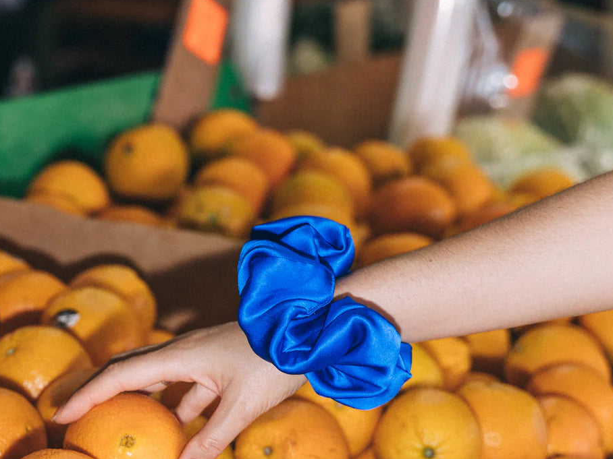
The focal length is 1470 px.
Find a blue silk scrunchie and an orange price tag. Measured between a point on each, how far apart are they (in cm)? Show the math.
Blue silk scrunchie: pixel (314, 315), depth ≈ 77.6 cm
Orange price tag: pixel (204, 27), depth ≈ 128.7 cm
Gap across the image ≈ 26.6 cm
Depth gap = 128.7 - 77.6 = 51.1 cm
Distance = √(gap across the image² + depth gap²) = √(26.6² + 51.1²) = 57.6 cm
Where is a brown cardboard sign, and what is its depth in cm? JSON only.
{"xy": [196, 41], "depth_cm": 128.0}
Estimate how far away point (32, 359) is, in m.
0.879
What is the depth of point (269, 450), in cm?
86.7
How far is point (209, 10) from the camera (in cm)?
128.7
